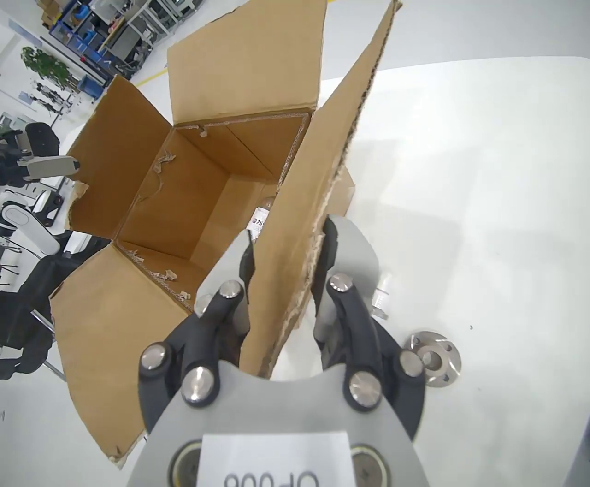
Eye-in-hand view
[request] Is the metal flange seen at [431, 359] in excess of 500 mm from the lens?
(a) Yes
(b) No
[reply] (b) No
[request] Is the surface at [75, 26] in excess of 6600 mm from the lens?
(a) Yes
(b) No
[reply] (b) No
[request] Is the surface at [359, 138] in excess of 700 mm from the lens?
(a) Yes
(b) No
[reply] (b) No
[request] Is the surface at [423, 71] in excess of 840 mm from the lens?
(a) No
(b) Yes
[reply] (a) No
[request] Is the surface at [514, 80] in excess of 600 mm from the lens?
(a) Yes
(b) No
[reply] (b) No
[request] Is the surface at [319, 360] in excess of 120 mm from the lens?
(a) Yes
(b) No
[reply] (a) Yes
